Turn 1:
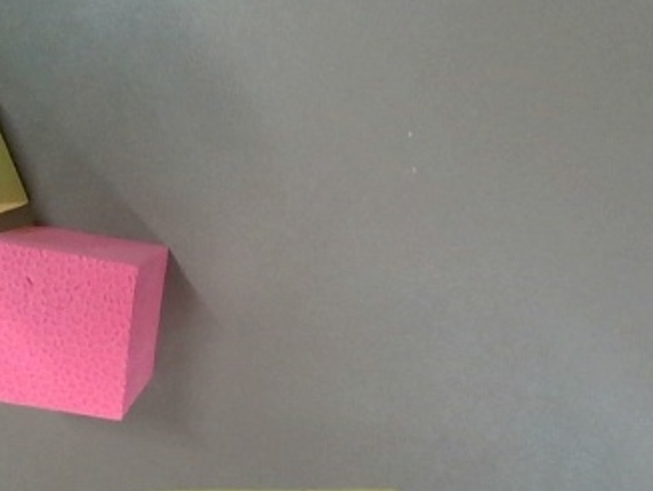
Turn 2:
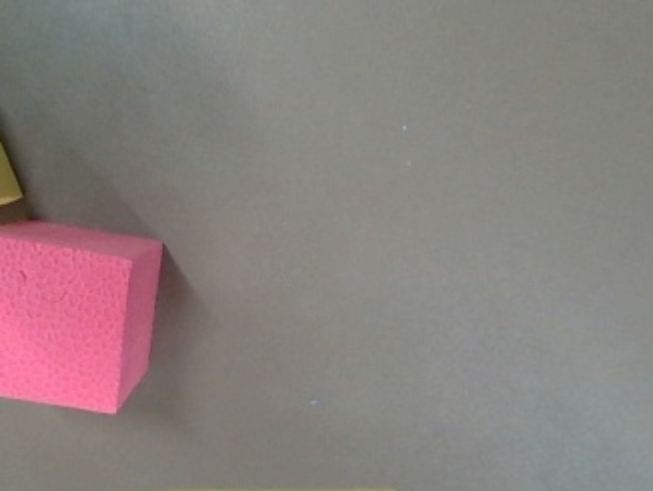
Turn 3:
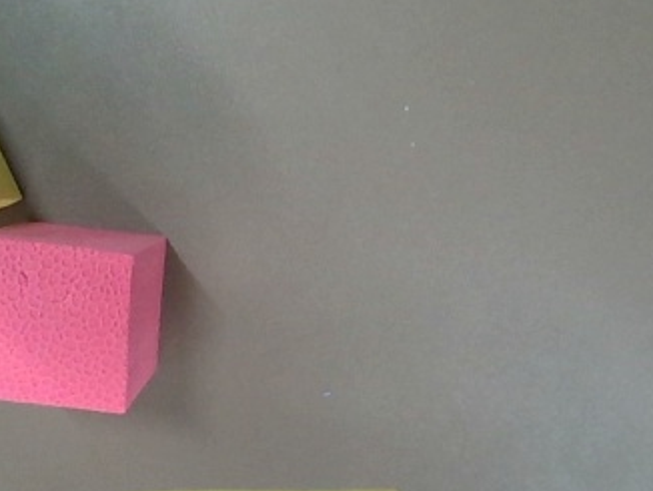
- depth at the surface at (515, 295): 343 mm
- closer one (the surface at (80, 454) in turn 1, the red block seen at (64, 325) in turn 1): the red block seen at (64, 325) in turn 1
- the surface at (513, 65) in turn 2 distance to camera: 339 mm
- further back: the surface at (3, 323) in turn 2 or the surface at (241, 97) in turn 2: the surface at (241, 97) in turn 2
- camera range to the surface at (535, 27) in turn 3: 331 mm
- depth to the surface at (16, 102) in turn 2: 333 mm
